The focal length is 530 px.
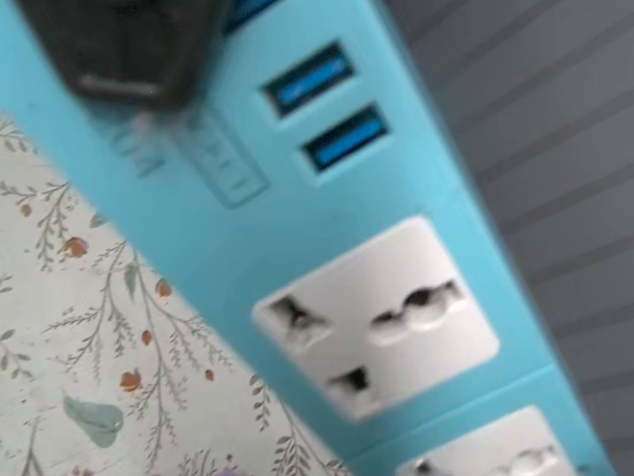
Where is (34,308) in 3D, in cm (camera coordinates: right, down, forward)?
(-14.2, 3.3, 30.9)

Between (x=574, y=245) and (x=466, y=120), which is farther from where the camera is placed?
(x=466, y=120)

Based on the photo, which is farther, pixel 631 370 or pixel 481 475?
pixel 631 370

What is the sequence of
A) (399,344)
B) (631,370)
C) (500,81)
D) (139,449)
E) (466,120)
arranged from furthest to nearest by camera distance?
(466,120) > (500,81) > (631,370) > (139,449) > (399,344)

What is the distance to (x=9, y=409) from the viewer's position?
0.288 meters

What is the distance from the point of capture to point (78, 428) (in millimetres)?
303

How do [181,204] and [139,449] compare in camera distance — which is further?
[139,449]

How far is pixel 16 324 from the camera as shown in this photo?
301 millimetres

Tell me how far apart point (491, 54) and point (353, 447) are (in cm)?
50.3

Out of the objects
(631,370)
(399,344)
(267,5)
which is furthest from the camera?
(631,370)

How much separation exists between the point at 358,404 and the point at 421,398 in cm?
1.1

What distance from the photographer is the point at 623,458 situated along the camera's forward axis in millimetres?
487

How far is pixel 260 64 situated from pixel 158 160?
0.059 feet

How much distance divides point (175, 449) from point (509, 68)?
1.404 feet

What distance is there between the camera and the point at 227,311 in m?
0.087

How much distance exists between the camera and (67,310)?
318 millimetres

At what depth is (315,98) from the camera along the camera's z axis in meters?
0.072

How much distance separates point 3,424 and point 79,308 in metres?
0.062

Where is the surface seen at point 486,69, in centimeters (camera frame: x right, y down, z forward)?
(17.8, -16.5, 53.0)

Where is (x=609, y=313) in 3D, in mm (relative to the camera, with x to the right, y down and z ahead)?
(282, 68, 475)

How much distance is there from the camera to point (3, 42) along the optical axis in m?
0.067

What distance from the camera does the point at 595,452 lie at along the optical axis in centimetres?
10.4

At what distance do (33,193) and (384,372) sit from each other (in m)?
0.291
